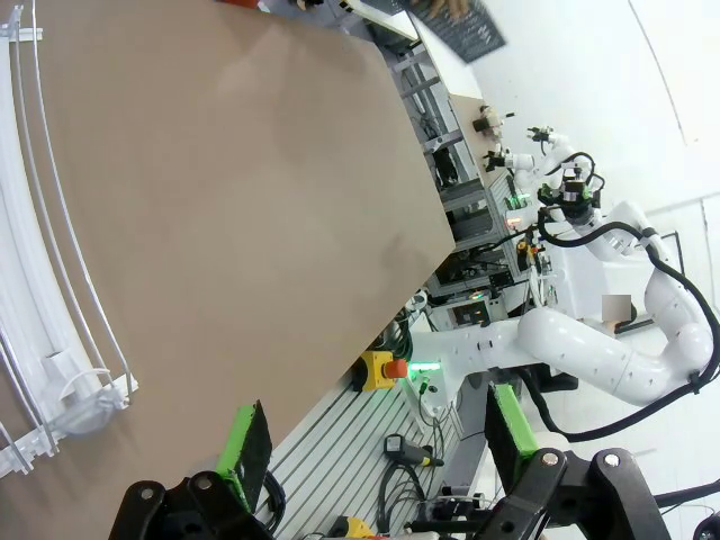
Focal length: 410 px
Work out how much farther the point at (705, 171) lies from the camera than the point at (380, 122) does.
2.30 metres
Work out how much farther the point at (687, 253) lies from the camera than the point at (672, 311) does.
2.86 metres
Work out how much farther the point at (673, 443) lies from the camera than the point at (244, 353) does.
2.07 metres
